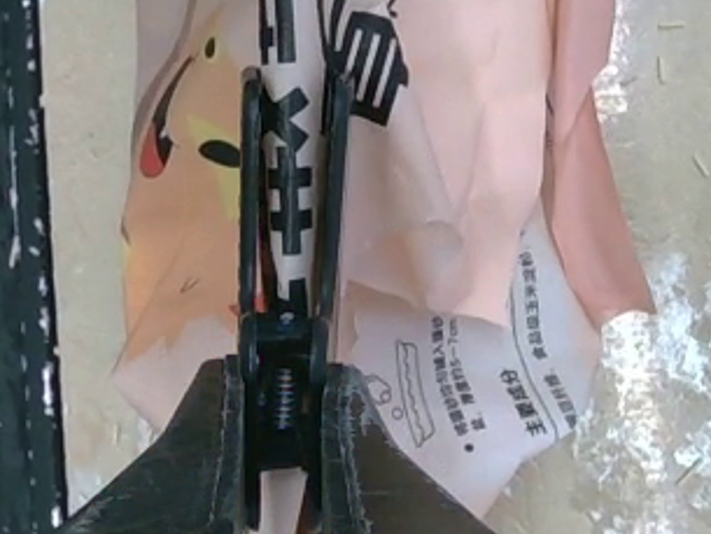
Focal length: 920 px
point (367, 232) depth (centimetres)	17.9
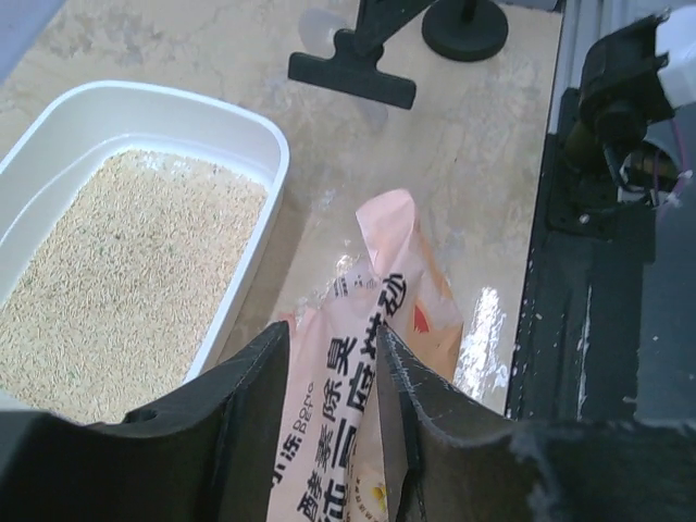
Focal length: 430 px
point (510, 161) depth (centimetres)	49.4
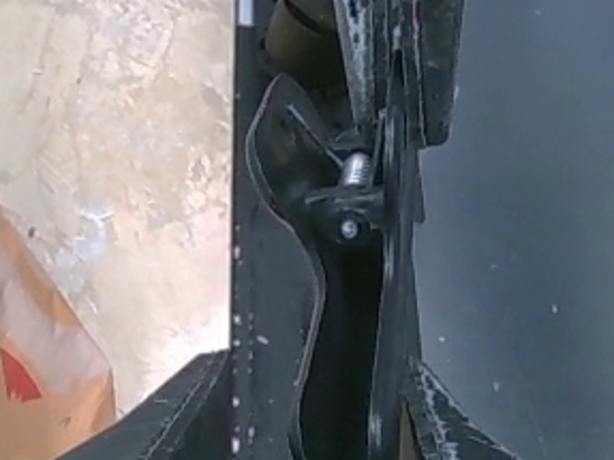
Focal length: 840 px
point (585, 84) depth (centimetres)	64.3
